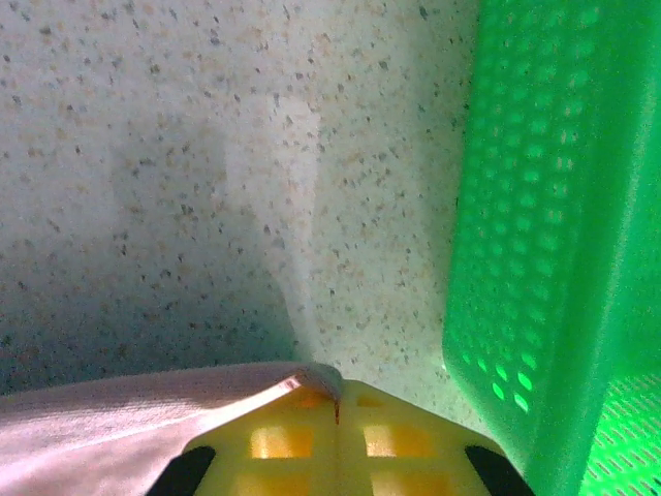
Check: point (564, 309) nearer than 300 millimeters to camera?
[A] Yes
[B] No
A
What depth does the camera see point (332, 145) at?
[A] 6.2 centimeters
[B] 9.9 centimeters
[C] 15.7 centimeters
C
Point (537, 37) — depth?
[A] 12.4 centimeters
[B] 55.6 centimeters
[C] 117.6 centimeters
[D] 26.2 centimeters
A
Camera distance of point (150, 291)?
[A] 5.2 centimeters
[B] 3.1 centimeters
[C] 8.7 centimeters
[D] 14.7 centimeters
D
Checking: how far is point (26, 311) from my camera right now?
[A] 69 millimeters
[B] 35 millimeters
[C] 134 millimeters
C
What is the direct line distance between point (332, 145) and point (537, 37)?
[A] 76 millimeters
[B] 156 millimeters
A
